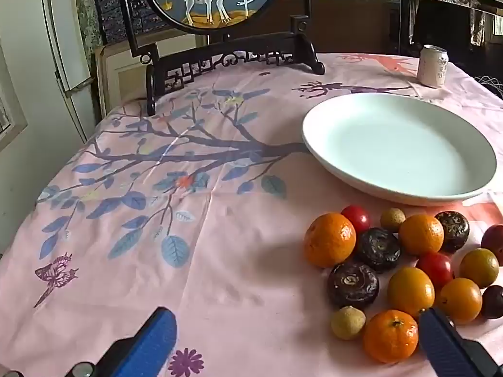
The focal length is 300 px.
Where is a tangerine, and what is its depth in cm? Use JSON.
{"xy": [390, 336], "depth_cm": 17.6}
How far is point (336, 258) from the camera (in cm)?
23.0
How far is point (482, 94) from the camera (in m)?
0.523
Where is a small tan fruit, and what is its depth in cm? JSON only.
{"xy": [347, 323], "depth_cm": 19.2}
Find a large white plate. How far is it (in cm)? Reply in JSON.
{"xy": [401, 149], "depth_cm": 36.2}
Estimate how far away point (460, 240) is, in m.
0.243
